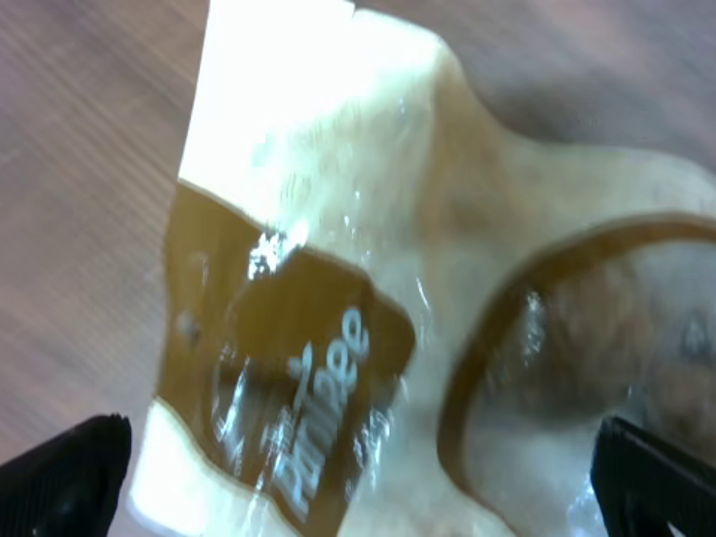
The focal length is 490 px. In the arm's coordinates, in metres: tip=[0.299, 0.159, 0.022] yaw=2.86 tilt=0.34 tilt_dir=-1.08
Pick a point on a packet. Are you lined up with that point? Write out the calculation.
Packet: at (330, 299)
Going straight down, the gripper lands at: (382, 387)
Error right in the image ≈ -0.014 m
Error up in the image ≈ 0.022 m
Image right, in the arm's axes = (cos(yaw), sin(yaw)) = (cos(2.86), sin(2.86)) = (-0.961, 0.278)
Image up, in the arm's axes = (-sin(yaw), cos(yaw)) = (-0.278, -0.961)
Move = error right × image right + error up × image up = -0.014 × (-0.961, 0.278) + 0.022 × (-0.278, -0.961) = (0.007, -0.025) m
Target = tip + move = (0.299, 0.159) + (0.007, -0.025) = (0.306, 0.134) m
Length of the move = √(0.007² + (-0.025)²) = 0.026 m
Lined up (within 0.02 m)? 0.026 ≥ 0.02, so no
